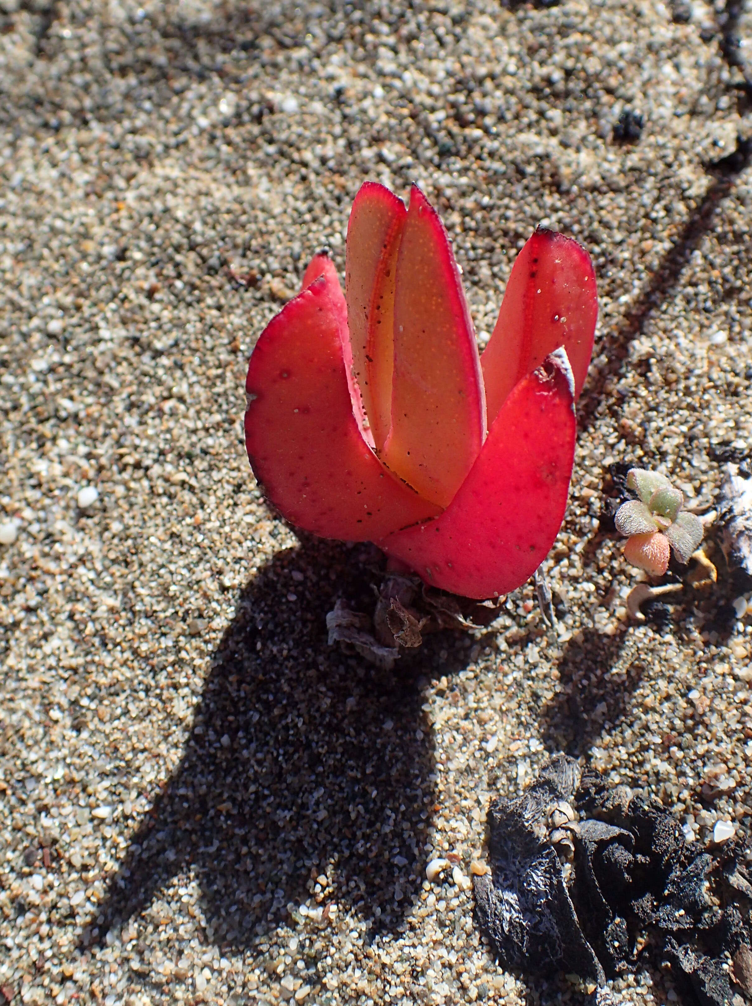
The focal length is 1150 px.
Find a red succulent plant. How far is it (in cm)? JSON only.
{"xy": [423, 399], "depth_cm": 15.6}
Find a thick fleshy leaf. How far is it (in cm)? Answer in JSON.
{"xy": [433, 363], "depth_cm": 15.2}
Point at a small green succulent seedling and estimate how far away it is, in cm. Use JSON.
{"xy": [656, 523], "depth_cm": 17.9}
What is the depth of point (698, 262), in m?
0.215
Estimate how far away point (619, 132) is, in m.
0.227
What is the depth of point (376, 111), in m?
0.233
